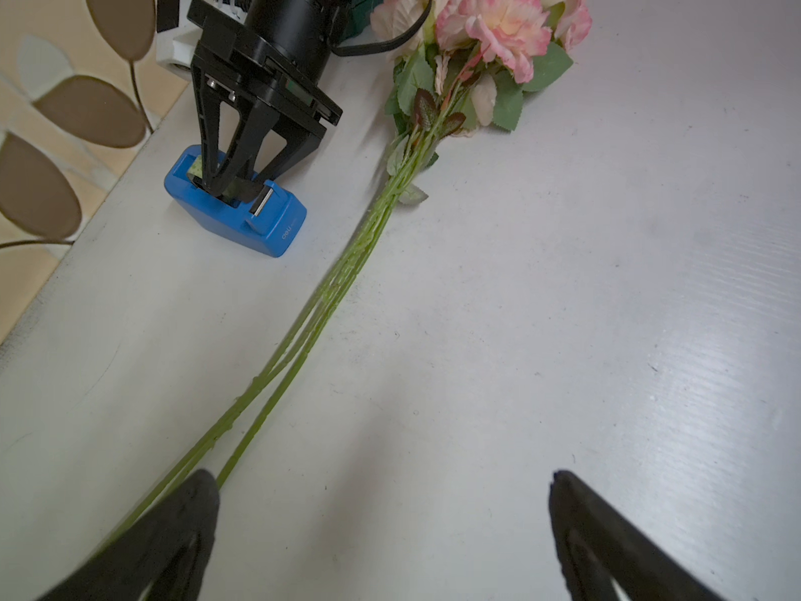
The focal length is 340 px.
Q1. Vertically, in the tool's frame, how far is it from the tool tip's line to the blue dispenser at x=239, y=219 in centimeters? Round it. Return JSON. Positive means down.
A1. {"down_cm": -2}

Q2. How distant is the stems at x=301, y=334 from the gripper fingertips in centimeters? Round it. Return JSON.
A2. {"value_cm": 19}

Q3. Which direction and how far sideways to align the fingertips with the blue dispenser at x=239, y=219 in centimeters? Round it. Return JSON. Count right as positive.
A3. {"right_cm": -12}

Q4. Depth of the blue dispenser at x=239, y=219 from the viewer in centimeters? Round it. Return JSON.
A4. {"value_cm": 28}

